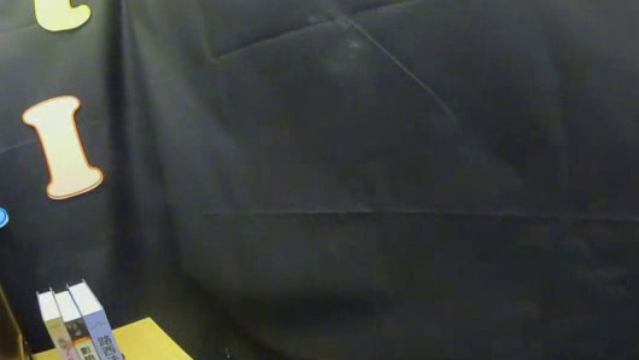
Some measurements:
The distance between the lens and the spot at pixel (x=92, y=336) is 46.3 cm.
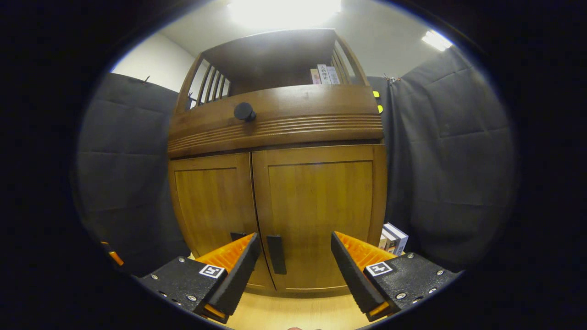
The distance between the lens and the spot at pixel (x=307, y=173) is 27.9 cm.
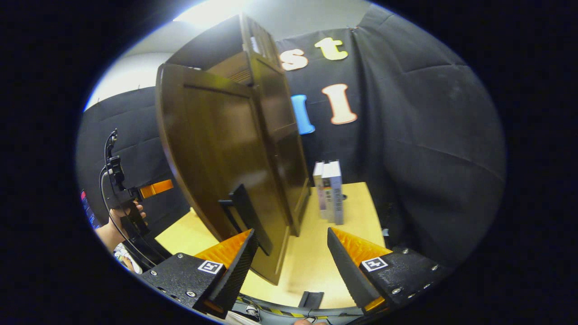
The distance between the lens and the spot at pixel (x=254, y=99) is 33.3 cm.
